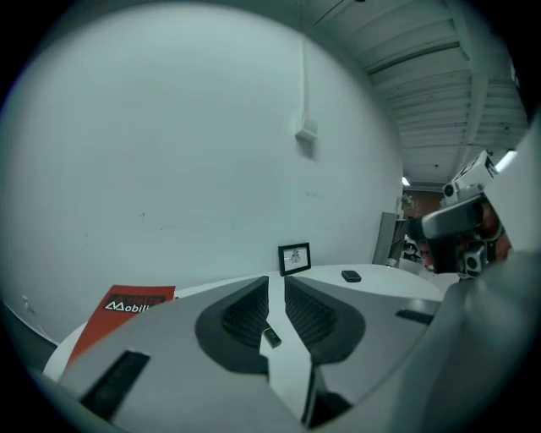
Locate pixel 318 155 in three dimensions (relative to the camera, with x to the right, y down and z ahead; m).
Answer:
(0.203, -0.272, 0.514)

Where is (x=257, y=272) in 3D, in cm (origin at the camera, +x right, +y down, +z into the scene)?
(-5.7, 21.4, 45.9)

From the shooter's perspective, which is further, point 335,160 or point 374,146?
point 374,146

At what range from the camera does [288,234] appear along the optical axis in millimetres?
501

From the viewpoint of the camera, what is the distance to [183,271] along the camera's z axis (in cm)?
34.0

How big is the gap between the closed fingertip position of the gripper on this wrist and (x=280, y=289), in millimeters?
332

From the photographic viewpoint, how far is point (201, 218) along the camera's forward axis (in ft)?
1.156

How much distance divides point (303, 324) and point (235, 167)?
0.404 m

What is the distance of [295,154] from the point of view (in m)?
0.463

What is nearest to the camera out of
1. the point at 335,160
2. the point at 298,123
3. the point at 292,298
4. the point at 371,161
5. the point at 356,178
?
the point at 292,298

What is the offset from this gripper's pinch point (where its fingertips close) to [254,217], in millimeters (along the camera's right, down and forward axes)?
(-67, -49, 318)

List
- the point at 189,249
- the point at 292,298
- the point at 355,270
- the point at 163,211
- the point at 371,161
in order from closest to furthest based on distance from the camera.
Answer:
1. the point at 292,298
2. the point at 163,211
3. the point at 189,249
4. the point at 355,270
5. the point at 371,161

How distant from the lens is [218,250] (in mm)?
386

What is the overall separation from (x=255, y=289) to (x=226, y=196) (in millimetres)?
339

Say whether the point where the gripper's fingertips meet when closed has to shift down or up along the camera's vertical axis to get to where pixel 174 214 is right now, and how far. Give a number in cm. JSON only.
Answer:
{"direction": "up", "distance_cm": 6.0}

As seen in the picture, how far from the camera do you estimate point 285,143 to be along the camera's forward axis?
43.6cm

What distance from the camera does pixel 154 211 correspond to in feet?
0.938

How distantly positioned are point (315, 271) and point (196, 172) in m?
0.571

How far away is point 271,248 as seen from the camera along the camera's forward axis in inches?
18.64

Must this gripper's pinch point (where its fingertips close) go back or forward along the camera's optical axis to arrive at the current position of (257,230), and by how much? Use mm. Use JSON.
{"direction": "forward", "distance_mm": 329}

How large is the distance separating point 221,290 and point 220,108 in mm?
480

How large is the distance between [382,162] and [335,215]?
0.841 m

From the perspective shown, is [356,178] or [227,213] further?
[356,178]

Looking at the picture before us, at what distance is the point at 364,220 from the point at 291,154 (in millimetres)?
725

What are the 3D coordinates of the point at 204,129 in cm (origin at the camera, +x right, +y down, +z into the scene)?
(-20.2, -26.1, 31.3)

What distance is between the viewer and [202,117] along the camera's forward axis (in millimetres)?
301

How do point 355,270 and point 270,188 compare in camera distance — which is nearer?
point 270,188
